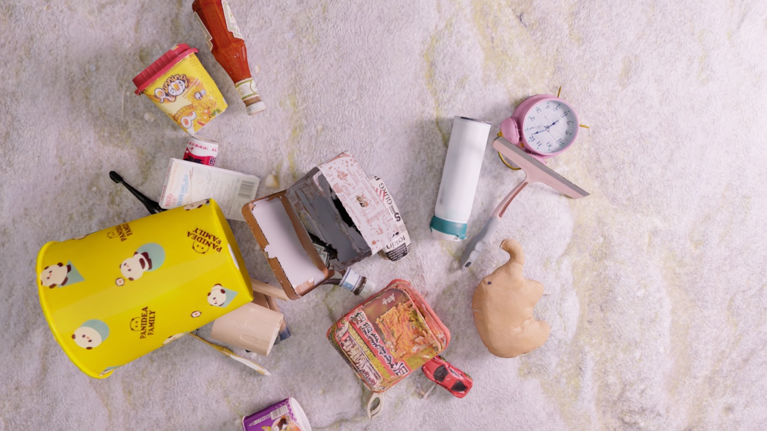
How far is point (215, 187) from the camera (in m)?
0.943
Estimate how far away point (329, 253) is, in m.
0.995
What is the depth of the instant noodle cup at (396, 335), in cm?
102.4
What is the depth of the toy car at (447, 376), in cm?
107.0
